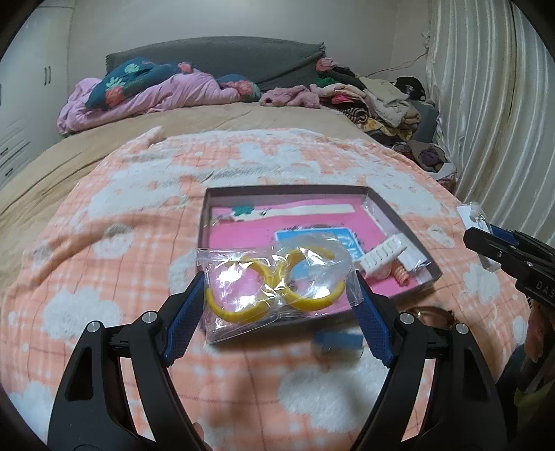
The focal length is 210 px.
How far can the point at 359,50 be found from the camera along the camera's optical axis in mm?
1593

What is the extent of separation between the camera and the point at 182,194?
1.175 feet

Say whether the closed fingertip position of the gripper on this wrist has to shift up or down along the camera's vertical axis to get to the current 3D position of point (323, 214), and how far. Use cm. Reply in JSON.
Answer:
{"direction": "up", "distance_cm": 4.6}

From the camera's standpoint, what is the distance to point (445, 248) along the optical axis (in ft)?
1.034

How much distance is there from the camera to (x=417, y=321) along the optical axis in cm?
6.5

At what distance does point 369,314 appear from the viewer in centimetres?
8.1

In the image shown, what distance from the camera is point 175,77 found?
3.430 feet

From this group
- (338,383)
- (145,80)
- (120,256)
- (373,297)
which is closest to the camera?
(373,297)

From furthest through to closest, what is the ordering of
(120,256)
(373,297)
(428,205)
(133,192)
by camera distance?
(428,205) > (133,192) > (120,256) > (373,297)

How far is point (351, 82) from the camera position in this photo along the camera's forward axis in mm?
1471

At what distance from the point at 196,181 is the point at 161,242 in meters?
0.172

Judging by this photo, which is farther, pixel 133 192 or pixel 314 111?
pixel 314 111

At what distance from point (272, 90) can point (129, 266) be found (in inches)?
59.28

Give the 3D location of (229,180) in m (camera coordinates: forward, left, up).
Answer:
(0.416, 0.096, 0.080)

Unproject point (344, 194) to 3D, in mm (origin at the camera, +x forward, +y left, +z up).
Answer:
(387, -128, 51)

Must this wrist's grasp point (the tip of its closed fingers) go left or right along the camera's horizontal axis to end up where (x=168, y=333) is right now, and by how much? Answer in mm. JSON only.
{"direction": "left", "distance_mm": 40}

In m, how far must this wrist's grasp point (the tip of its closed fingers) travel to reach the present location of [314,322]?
0.086

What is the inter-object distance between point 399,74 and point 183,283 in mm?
2543

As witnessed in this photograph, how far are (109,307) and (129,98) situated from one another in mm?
1378

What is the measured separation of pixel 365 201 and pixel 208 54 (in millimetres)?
1934

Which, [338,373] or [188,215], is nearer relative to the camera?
[338,373]

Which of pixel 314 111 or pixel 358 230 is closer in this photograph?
pixel 358 230

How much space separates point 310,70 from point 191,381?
2.204m

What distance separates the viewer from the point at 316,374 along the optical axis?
164 millimetres

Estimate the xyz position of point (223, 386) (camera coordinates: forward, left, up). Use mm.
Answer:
(145, 48, -149)

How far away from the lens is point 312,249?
0.120 metres

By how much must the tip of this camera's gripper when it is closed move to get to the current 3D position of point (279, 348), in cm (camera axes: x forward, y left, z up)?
(5.2, -0.2, -9.0)
